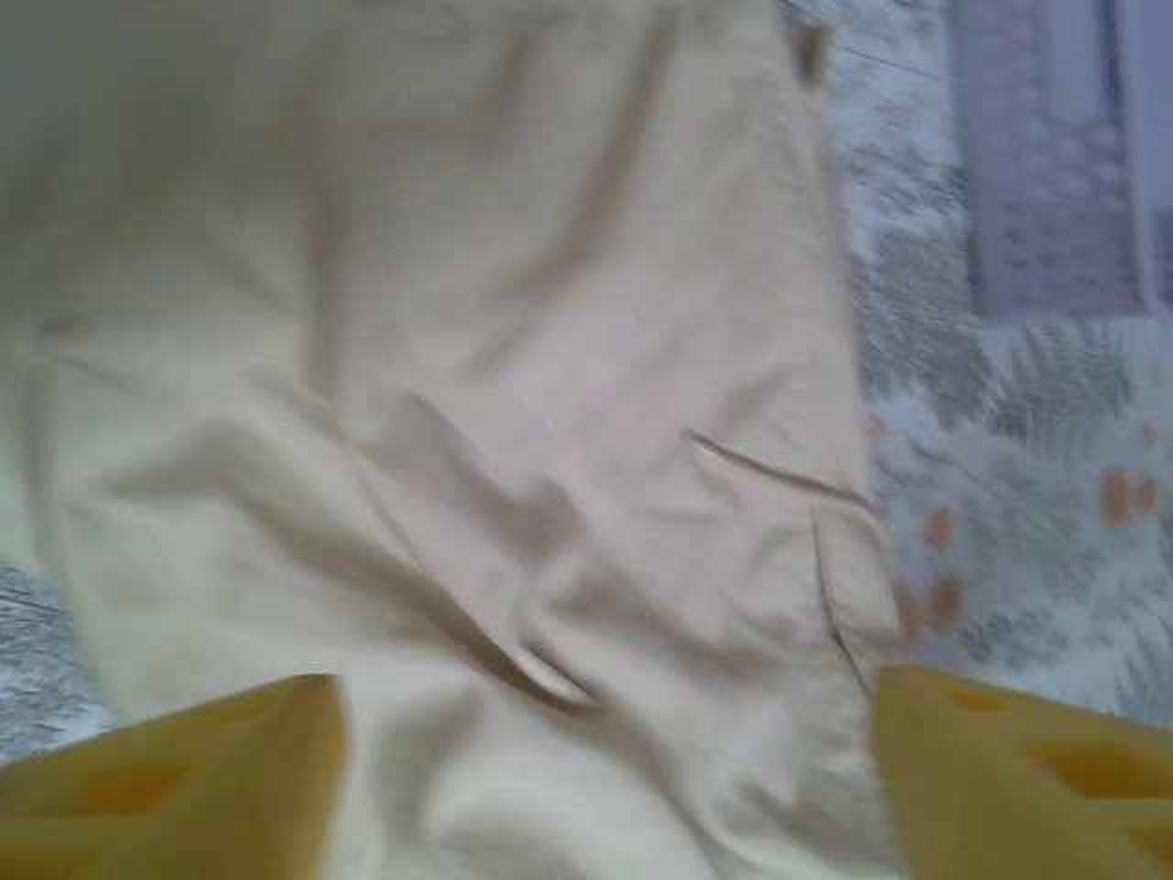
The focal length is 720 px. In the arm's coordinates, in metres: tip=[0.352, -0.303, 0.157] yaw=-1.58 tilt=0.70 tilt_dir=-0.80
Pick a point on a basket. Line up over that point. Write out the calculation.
Basket: at (1045, 165)
Going straight down, the gripper lands at: (362, 567)
Offset right in the picture ≈ 0.292 m
Offset up in the picture ≈ 0.162 m
Picture right, in the arm's axes = (cos(yaw), sin(yaw)) = (cos(-1.58), sin(-1.58)) = (-0.009, -1.000)
Picture up, in the arm's axes = (-sin(yaw), cos(yaw)) = (1.000, -0.009)
Move = offset right × picture right + offset up × picture up = 0.292 × (-0.009, -1.000) + 0.162 × (1.000, -0.009) = (0.159, -0.293) m
Goal = tip + move = (0.352, -0.303) + (0.159, -0.293) = (0.511, -0.596) m
Length of the move = √(0.159² + (-0.293)²) = 0.333 m
Lined up to begin with (within 0.02 m)? 0.333 ≥ 0.02, so no
